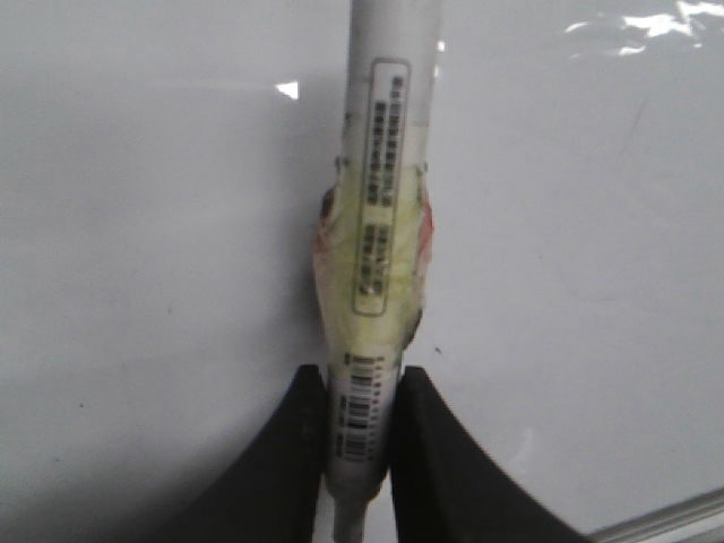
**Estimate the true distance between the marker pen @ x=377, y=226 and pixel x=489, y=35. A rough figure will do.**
0.07 meters

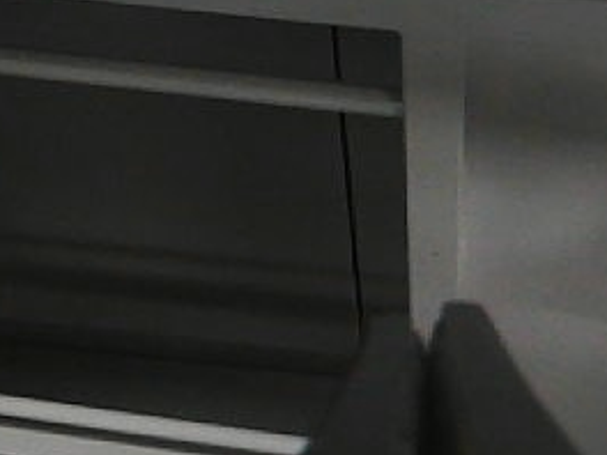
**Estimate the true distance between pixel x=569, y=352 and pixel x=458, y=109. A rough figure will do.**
0.15 meters

